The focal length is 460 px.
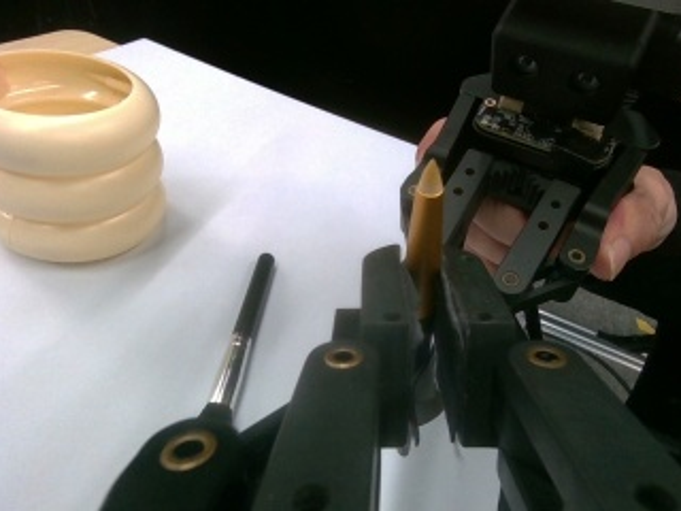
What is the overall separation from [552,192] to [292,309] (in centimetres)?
19.7

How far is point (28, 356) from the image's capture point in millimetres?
251

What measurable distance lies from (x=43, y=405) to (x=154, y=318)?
69 millimetres

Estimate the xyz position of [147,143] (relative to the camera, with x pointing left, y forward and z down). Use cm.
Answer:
(11.3, 28.2, -6.6)

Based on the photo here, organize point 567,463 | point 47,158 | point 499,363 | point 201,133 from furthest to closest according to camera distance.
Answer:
point 201,133 > point 47,158 > point 499,363 > point 567,463

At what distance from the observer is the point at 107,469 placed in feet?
0.714

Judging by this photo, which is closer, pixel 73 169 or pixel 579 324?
pixel 73 169

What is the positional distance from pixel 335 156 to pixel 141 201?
0.670ft

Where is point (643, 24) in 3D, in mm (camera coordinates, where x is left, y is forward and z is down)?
(-80, 116, -61)

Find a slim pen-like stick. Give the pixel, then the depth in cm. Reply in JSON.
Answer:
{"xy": [426, 241], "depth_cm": 9.0}

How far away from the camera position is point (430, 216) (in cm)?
8.7

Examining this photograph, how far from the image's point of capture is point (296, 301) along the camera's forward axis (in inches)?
12.30

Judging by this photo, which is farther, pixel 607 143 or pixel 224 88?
pixel 224 88

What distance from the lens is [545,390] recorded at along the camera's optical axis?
0.061 m

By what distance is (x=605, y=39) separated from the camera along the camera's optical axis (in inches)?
4.69

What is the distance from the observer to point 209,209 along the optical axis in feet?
1.187

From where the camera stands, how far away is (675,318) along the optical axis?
0.270 m

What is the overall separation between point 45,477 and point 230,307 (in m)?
0.124
